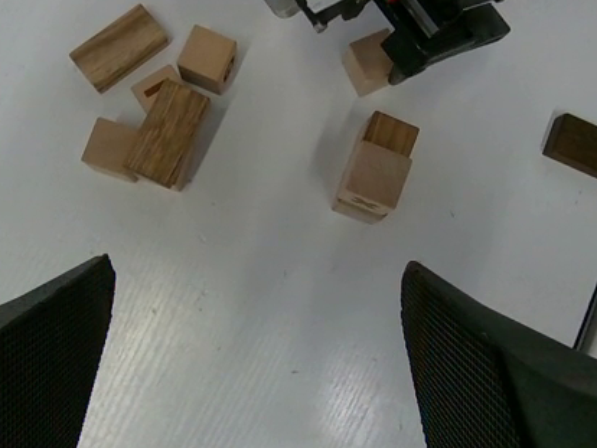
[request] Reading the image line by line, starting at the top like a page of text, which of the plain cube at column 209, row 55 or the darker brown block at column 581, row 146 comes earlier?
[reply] the plain cube
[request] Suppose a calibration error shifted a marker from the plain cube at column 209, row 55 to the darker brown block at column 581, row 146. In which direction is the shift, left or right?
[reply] right
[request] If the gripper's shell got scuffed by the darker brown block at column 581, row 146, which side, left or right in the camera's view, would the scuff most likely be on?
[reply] right
